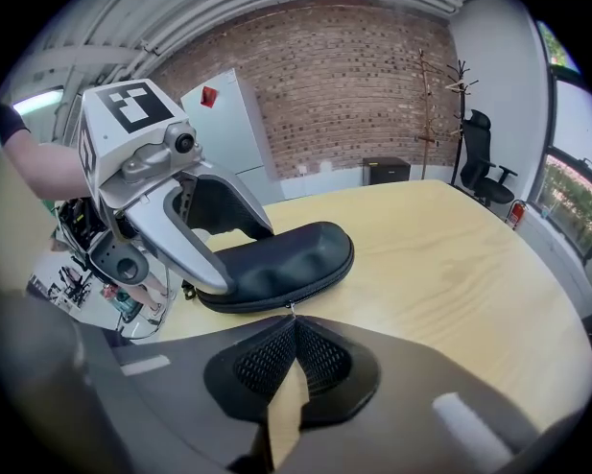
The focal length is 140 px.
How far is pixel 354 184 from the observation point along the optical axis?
1.734 meters

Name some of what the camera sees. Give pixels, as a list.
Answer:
- case [276, 262]

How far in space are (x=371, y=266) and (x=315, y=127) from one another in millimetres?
1714

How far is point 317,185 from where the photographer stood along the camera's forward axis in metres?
1.782

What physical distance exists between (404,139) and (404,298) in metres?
2.085

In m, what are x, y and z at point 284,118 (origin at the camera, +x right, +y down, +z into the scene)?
(-0.125, -1.265, 1.300)

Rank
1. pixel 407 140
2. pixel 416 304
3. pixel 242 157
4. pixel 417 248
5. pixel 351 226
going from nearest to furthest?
pixel 416 304
pixel 417 248
pixel 351 226
pixel 242 157
pixel 407 140

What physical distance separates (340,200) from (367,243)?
14.2 centimetres

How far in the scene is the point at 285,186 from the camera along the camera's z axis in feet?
5.951

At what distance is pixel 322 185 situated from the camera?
5.834ft

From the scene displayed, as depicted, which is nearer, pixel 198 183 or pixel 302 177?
pixel 198 183

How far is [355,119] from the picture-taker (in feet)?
4.115

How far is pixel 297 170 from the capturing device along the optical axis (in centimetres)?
167.7

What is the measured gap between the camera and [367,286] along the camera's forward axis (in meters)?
0.138

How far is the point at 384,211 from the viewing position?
0.233 m

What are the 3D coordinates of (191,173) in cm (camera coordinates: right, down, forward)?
(-9.3, -5.7, 10.7)

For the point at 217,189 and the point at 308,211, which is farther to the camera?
the point at 308,211

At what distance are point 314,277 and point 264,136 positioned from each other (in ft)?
5.268
